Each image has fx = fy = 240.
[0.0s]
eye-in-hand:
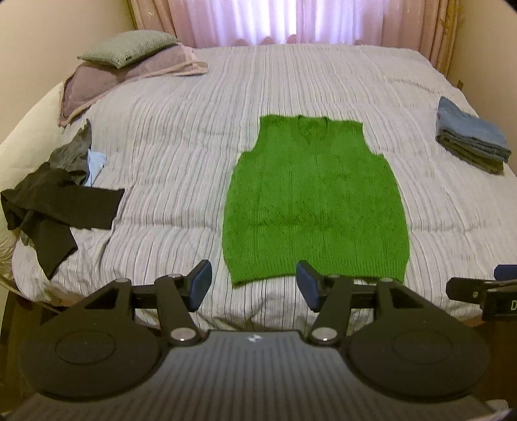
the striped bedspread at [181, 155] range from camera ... 26 inches
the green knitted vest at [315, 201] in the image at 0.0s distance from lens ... 20 inches
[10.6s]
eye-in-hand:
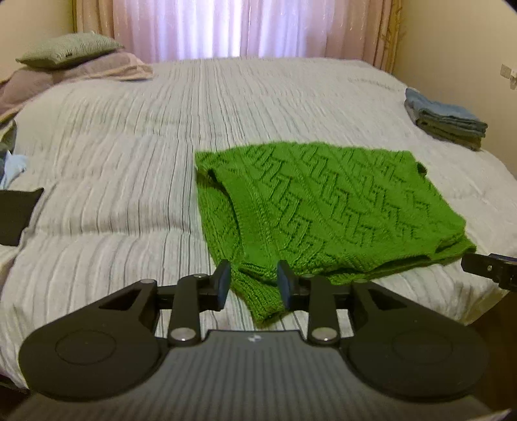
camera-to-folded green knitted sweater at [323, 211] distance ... 12 inches
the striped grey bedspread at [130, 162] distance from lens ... 15 inches
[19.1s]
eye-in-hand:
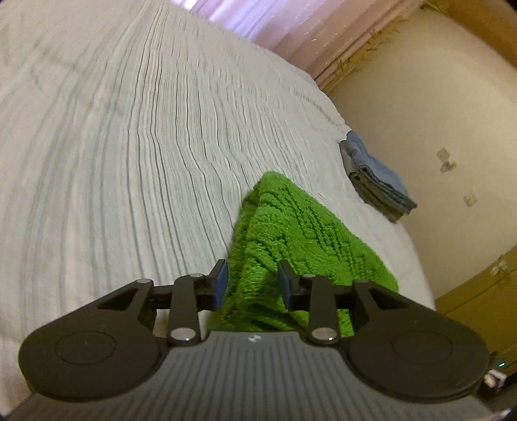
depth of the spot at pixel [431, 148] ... 56 inches
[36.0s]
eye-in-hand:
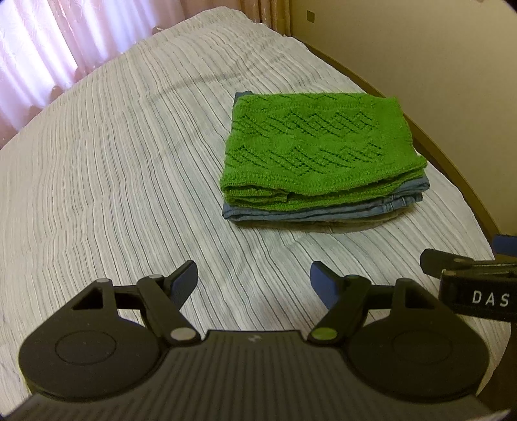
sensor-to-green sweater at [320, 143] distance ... 13 inches
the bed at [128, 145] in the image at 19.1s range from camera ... 9 inches
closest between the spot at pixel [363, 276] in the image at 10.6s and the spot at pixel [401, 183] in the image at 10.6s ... the spot at pixel [363, 276] in the image at 10.6s
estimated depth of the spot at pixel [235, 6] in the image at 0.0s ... 54 inches
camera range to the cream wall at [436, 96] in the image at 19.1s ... 54 inches
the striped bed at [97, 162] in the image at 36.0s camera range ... 19 inches
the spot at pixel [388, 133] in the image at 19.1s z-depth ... 67 inches
